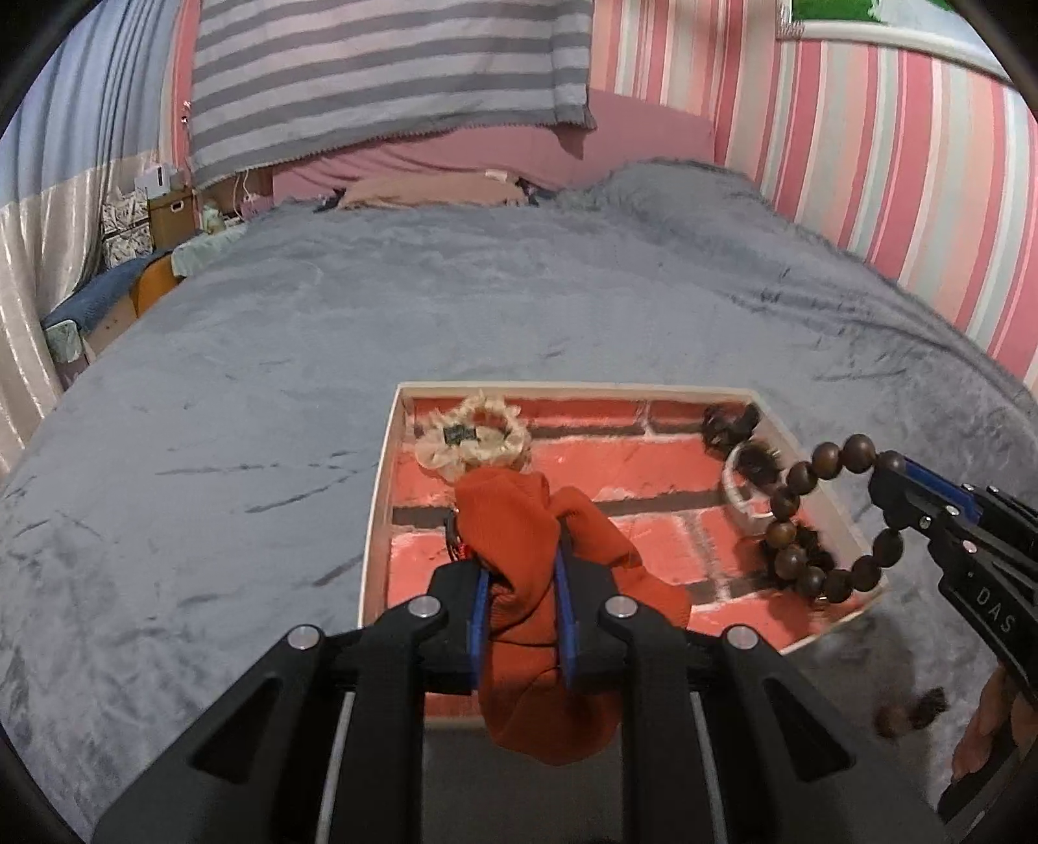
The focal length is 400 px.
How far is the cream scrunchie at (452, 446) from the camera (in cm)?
29.6
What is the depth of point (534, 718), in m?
0.08
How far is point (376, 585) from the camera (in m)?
0.19
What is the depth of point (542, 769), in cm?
13.5
